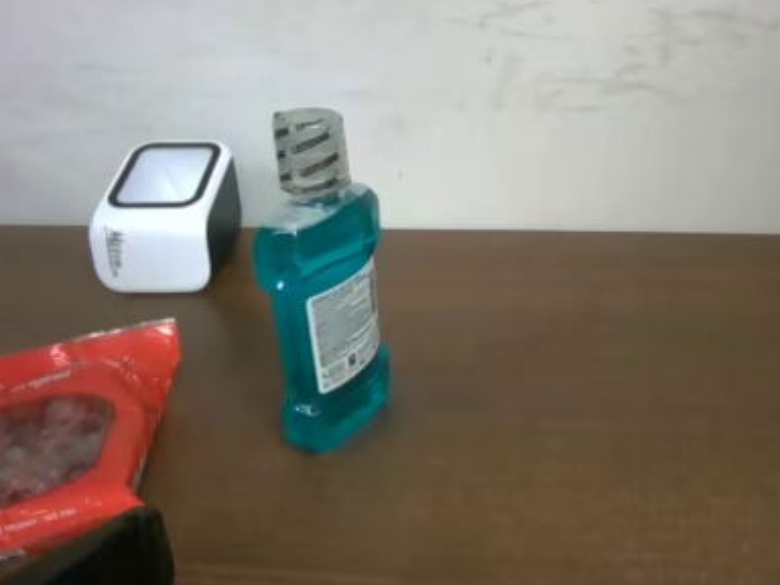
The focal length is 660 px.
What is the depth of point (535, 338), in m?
0.46
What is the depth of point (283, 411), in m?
0.36
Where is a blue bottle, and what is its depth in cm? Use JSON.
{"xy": [317, 240], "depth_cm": 30.1}
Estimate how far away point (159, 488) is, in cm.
33.6
